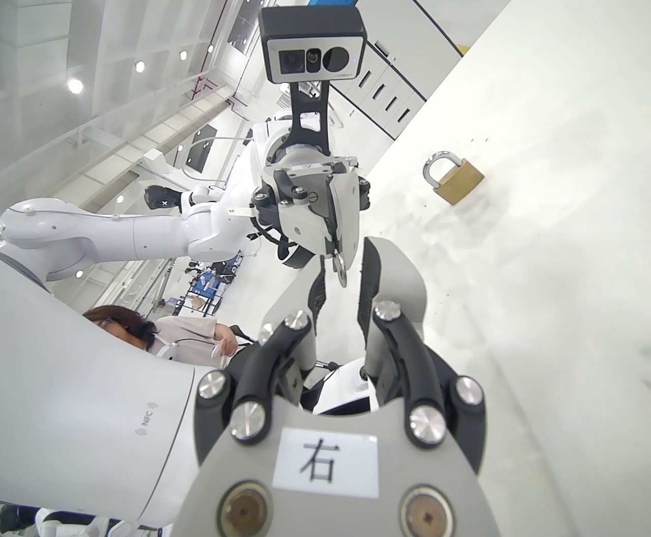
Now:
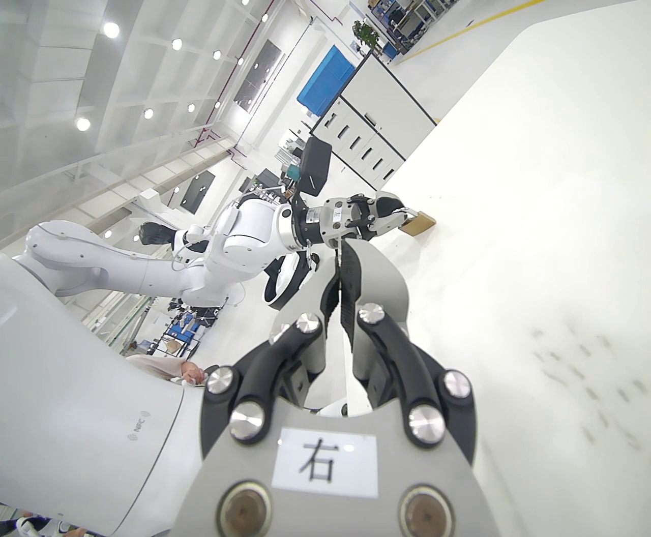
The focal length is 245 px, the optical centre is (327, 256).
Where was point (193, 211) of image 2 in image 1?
[199, 170]
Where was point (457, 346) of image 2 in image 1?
[516, 350]
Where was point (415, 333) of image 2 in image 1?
[453, 324]
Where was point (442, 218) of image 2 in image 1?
[491, 171]
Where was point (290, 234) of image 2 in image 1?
moved
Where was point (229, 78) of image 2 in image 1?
[220, 16]
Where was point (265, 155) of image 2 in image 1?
[267, 102]
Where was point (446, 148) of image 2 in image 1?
[492, 72]
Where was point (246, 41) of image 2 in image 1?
out of view
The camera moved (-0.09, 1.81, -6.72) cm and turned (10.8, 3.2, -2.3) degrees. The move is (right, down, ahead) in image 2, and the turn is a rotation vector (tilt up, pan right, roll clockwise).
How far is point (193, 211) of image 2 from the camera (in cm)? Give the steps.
In image 1: (199, 170)
Lens distortion: small
Corrected for the turn = (199, 170) rotated by (-10.8, -3.2, 2.3) degrees = (190, 212)
Shift in x = 190 - 193 = -3 px, too small to triangulate
Depth by eye ~ 544.9 cm
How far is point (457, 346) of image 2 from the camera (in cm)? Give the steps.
In image 1: (516, 350)
Lens distortion: too large to triangulate
Depth by eye ~ 22.5 cm
